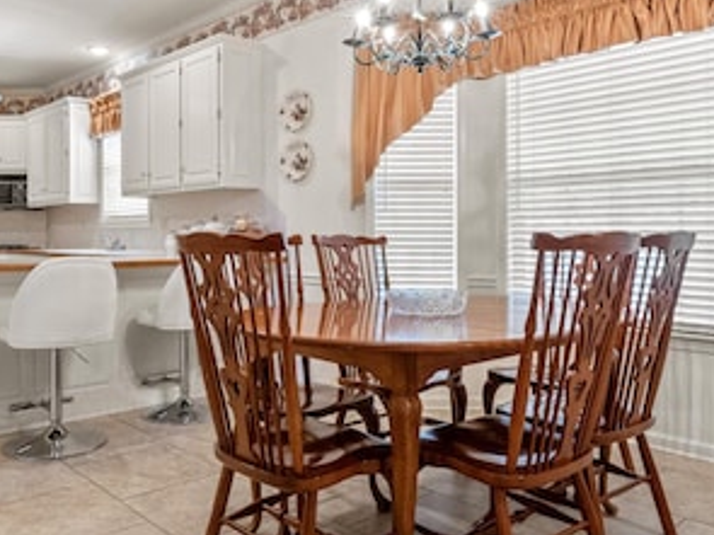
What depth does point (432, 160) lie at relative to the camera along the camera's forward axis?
399 centimetres

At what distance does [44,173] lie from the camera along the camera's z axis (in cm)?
667

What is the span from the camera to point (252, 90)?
4.54 m

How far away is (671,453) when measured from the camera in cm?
336

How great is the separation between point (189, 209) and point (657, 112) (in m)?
3.43

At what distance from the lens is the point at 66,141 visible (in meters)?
6.31

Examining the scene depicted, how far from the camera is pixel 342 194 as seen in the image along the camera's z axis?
4.19 m

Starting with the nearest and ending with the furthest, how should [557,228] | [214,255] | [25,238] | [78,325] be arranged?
1. [214,255]
2. [78,325]
3. [557,228]
4. [25,238]

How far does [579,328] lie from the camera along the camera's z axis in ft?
5.91

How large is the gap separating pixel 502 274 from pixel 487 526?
6.51 feet

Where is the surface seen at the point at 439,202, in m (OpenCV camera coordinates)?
(0.46, -0.39, 3.99)

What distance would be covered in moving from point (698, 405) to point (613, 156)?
1.24 meters

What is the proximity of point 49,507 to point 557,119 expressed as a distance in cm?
300

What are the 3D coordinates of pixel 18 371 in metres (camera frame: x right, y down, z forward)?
(-1.77, 0.54, 3.43)

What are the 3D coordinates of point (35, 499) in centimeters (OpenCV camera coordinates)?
(-126, 90, 259)

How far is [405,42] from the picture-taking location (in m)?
2.64

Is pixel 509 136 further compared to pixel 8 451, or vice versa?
pixel 509 136

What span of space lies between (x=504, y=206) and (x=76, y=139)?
4.34 m

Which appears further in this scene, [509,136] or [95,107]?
[95,107]

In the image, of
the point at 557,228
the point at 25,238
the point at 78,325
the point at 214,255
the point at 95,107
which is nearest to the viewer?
the point at 214,255

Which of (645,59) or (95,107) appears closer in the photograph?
(645,59)

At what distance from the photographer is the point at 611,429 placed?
2239 mm

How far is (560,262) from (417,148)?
7.68 feet
